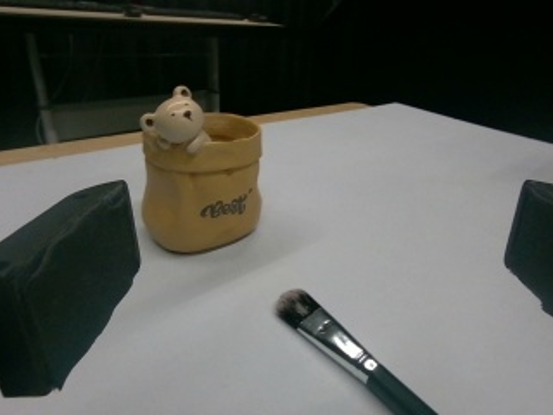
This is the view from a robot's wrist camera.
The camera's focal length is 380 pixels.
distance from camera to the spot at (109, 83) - 193.6 cm.
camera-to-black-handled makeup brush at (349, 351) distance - 18.4 cm.
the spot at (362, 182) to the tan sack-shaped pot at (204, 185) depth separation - 15.0 cm.
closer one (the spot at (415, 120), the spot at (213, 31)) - The spot at (415, 120).
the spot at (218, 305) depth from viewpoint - 21.6 cm.
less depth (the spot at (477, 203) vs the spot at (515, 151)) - The spot at (477, 203).
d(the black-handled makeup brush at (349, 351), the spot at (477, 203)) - 25.0 cm.
